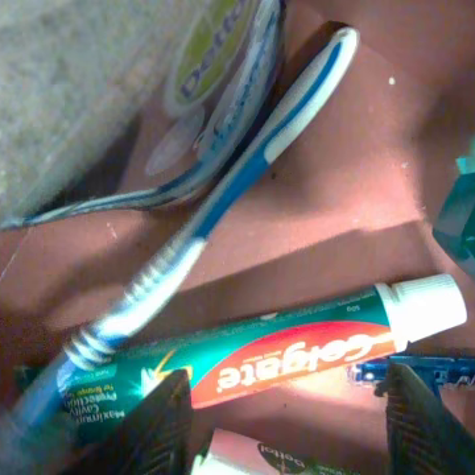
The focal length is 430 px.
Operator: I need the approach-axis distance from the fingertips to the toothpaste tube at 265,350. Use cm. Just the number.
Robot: 3.4
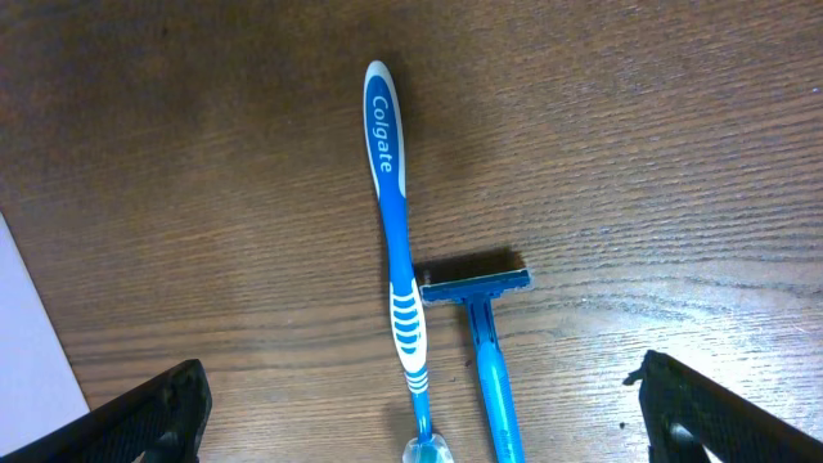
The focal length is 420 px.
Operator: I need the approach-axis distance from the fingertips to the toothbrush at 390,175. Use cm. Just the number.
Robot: 7.1
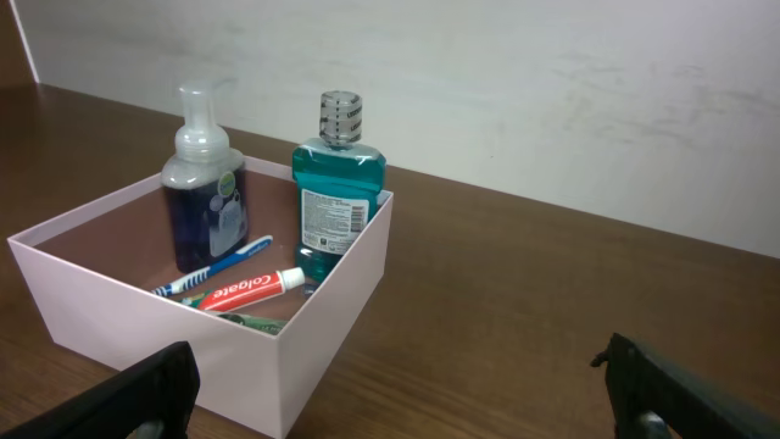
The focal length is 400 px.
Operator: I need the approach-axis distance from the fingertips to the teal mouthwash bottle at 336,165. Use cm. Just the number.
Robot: 23.2
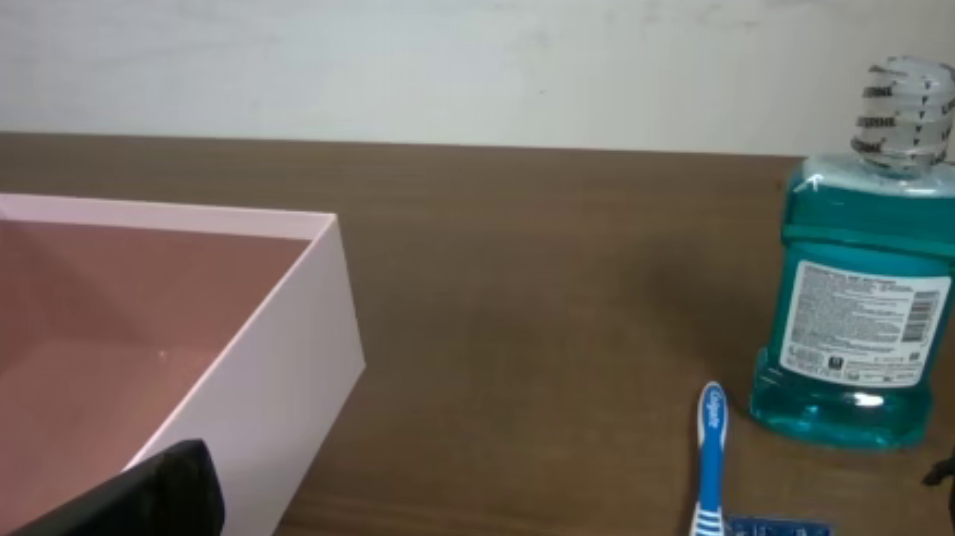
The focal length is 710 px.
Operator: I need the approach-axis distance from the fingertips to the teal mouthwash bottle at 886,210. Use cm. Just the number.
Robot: 16.7
